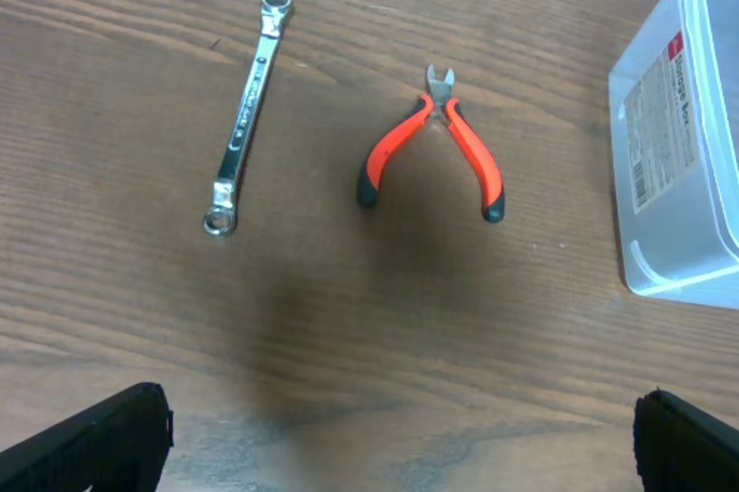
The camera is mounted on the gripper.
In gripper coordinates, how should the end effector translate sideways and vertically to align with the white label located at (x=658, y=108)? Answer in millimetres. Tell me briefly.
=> It's 126 mm to the right and 29 mm up.
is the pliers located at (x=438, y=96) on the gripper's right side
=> Yes
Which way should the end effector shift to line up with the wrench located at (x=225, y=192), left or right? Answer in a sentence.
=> To reach the wrench located at (x=225, y=192), the hand has to go left.
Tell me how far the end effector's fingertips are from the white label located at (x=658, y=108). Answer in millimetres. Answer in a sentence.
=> From the fingertips, the distance to the white label located at (x=658, y=108) comes to 213 mm.
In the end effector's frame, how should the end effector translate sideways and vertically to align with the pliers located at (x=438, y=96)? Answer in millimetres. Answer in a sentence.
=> It's 22 mm to the right and 22 mm up in the gripper's frame.
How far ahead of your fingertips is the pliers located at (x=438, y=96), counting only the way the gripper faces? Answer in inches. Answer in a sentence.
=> The gripper's remaining advance to be level with the pliers located at (x=438, y=96) is 9.6 in.
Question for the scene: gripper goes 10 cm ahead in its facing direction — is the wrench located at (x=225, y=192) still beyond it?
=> Yes
